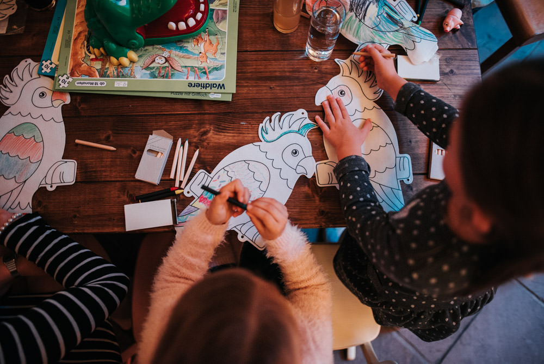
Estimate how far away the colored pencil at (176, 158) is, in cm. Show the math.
Edge pixels: (180, 137), (171, 178)
Actual size across the line of sight ≈ 11.1 cm
Size in the image = sqrt((180 - 171)^2 + (178 - 137)^2) = 42 px
Focal length ≈ 290 px
Depth = focal length * actual size / size in the image = 290 * 11.1 / 42 = 76.6 cm
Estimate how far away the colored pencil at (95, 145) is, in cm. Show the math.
Edge pixels: (74, 141), (116, 149)
Actual size across the line of sight ≈ 11.4 cm
Size in the image = sqrt((116 - 74)^2 + (149 - 141)^2) = 43 px
Depth = focal length * actual size / size in the image = 290 * 11.4 / 43 = 76.9 cm
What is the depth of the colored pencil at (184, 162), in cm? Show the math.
Edge pixels: (186, 139), (181, 180)
Actual size across the line of sight ≈ 11.2 cm
Size in the image = sqrt((186 - 181)^2 + (180 - 139)^2) = 41 px
Depth = focal length * actual size / size in the image = 290 * 11.2 / 41 = 79.2 cm
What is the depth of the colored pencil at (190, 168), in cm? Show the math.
Edge pixels: (198, 148), (182, 188)
Actual size across the line of sight ≈ 11.4 cm
Size in the image = sqrt((198 - 182)^2 + (188 - 148)^2) = 43 px
Depth = focal length * actual size / size in the image = 290 * 11.4 / 43 = 76.9 cm
